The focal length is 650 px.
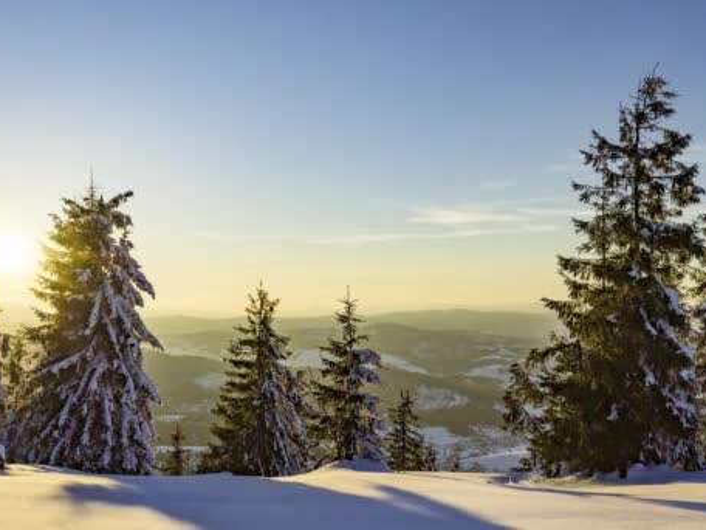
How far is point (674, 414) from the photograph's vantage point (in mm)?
18752

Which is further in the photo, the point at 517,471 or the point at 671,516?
the point at 517,471

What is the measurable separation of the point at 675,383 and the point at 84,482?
1669 centimetres

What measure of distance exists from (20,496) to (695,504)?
8.96 m

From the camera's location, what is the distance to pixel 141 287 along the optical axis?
79.1 feet

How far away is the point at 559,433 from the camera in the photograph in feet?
65.9

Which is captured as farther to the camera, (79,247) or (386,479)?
(79,247)

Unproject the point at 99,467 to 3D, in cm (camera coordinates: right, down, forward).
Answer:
(-861, 687, 2193)

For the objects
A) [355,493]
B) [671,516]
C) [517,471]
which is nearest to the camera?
[671,516]

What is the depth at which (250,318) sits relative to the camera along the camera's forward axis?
32.3 metres

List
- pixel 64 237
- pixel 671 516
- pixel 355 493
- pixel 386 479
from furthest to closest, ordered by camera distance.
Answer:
pixel 64 237, pixel 386 479, pixel 355 493, pixel 671 516

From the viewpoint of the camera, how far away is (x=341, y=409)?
31.8 meters

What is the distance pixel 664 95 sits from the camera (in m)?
20.5

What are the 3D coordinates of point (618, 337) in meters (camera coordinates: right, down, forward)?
(7.84, 2.13, 19.59)

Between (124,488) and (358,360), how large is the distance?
901 inches

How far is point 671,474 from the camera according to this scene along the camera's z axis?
56.2 feet

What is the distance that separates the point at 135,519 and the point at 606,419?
15285mm

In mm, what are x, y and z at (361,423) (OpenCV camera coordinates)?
(397, 7672, 31609)

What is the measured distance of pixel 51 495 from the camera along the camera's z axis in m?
8.37

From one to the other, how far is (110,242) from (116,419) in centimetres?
625

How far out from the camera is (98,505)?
314 inches

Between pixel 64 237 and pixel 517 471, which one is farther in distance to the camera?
pixel 517 471

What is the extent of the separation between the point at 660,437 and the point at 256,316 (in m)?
19.3
